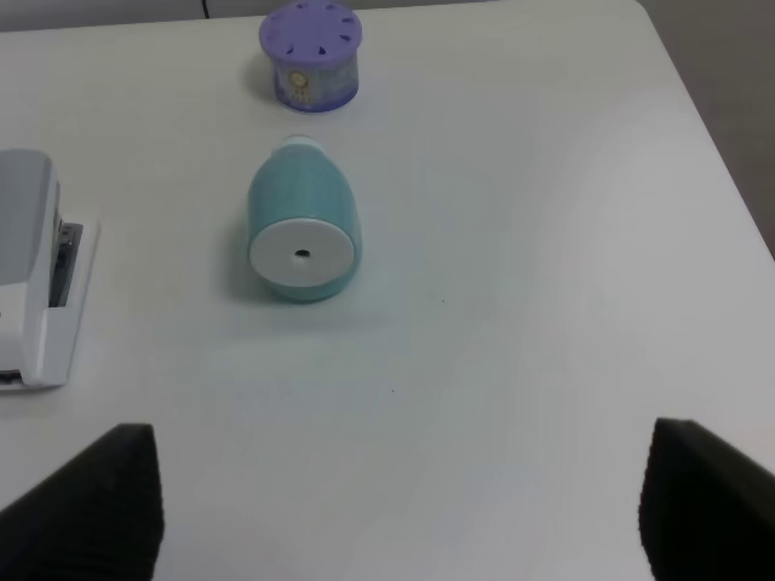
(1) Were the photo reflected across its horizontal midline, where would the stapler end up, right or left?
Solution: left
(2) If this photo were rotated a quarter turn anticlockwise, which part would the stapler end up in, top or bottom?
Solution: bottom
